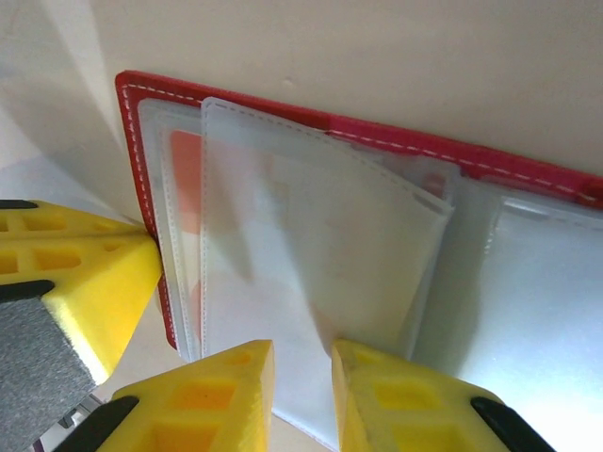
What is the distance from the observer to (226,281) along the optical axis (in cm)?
10.4

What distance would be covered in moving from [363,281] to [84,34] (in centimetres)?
9.6

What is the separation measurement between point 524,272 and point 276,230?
5.0 cm

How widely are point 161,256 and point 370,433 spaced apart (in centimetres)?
8.8

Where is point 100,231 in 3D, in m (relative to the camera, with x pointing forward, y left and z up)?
(0.111, 0.060, -0.002)

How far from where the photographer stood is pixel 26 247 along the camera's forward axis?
0.306ft

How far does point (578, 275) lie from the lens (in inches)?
2.43

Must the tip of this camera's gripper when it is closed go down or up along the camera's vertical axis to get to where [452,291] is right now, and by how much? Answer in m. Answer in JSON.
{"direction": "up", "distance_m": 0.021}

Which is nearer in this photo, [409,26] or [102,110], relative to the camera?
[409,26]

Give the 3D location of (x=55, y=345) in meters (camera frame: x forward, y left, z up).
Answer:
(0.087, 0.058, -0.028)

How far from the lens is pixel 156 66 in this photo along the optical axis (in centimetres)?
8.9

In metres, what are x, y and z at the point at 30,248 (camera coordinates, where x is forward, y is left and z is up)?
(0.093, 0.069, -0.006)

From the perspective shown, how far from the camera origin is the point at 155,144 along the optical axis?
9.5cm

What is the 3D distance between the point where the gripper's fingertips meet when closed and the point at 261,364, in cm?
2.1

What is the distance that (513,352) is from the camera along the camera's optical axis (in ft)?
0.239

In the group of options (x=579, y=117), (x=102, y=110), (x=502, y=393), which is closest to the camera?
(x=579, y=117)

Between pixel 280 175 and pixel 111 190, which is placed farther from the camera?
pixel 111 190

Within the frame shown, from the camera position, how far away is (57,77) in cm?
11.1

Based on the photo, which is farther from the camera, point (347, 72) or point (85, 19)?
point (85, 19)

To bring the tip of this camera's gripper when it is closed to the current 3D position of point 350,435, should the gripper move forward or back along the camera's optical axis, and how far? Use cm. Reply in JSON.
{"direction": "back", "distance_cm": 2.4}

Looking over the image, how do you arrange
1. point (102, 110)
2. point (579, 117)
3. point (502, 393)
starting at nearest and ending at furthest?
point (579, 117), point (502, 393), point (102, 110)

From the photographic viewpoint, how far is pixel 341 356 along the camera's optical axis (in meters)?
0.081

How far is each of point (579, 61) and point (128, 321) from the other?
116mm

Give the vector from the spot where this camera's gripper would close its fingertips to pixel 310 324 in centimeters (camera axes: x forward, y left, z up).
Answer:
(0.0, -0.1, 0.9)

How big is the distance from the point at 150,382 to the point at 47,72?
100 millimetres

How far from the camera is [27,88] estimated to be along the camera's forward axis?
0.121 metres
